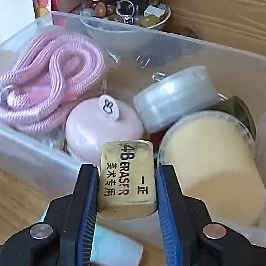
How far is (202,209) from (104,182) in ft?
0.15

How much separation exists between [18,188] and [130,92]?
0.15m

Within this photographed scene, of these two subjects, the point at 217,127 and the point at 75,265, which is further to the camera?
the point at 217,127

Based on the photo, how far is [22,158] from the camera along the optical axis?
19.3cm

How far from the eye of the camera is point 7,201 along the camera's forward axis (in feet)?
0.74

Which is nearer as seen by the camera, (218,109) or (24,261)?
(24,261)

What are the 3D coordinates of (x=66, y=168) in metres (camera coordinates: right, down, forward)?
(-0.037, 0.020, 0.167)

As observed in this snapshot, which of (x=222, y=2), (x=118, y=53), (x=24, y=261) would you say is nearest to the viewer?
(x=24, y=261)

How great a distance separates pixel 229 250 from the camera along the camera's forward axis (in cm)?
7.2

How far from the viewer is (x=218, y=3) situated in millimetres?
331

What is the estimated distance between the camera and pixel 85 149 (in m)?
0.22

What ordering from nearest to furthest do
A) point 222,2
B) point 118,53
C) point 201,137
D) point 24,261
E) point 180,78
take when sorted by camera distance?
point 24,261 < point 201,137 < point 180,78 < point 118,53 < point 222,2

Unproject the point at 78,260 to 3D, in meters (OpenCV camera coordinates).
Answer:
(-0.014, 0.034, 0.073)

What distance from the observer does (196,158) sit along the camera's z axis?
165mm

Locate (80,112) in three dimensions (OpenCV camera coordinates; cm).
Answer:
(-4.0, -1.6, 22.7)

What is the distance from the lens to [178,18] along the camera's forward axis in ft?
1.21

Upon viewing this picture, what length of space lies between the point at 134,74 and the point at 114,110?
11.0 cm

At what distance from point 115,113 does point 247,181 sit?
10.6cm

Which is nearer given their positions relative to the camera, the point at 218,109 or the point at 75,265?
the point at 75,265

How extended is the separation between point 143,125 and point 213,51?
0.296 feet

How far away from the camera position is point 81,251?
77 mm

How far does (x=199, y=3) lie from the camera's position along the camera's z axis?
13.44 inches

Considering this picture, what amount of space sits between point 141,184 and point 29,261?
60 mm
